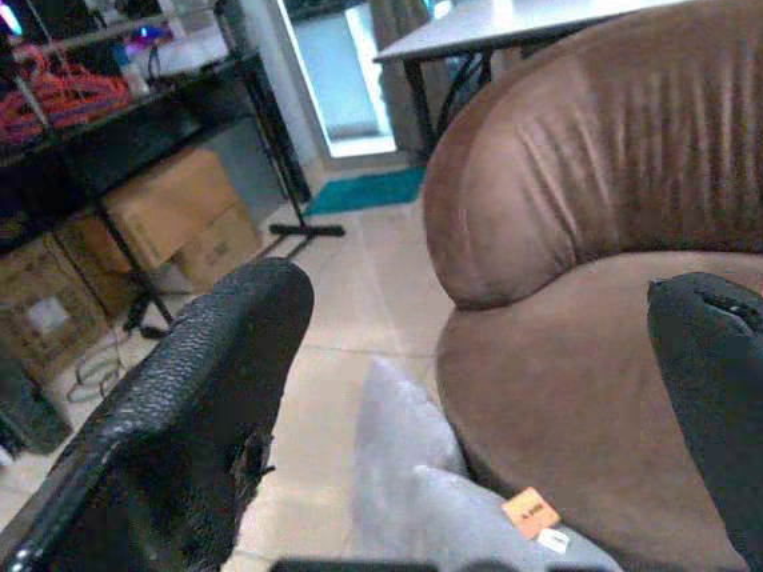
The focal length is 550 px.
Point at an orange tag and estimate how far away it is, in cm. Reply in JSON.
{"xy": [531, 515], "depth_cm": 57.0}
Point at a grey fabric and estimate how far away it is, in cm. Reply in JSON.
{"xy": [463, 528], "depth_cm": 59.0}
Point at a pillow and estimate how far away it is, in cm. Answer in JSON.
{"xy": [404, 432], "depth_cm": 73.5}
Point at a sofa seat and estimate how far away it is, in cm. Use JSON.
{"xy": [555, 402], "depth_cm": 67.2}
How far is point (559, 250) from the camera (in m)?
0.910
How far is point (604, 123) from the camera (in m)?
0.877
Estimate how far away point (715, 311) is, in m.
0.082
